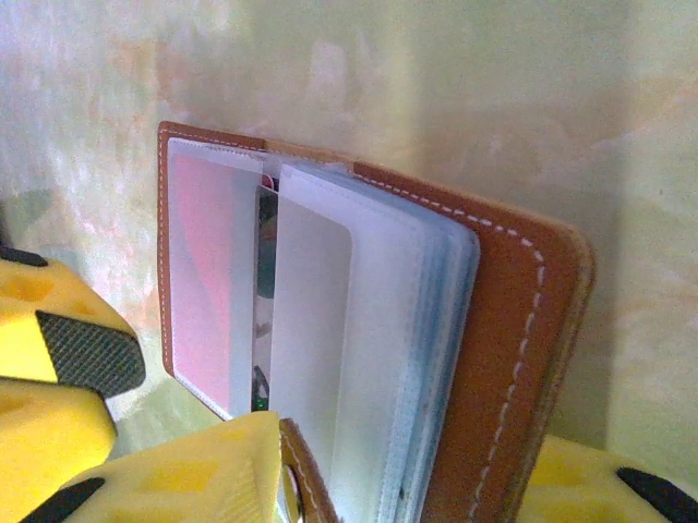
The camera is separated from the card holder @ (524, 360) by 2 inches.
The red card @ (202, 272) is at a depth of 5 inches.
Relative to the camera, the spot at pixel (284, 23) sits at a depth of 4 inches.
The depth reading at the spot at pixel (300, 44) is 4 inches.
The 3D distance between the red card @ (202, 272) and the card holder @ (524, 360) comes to 4 inches.
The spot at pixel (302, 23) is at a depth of 4 inches.
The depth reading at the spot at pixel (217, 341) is 5 inches.
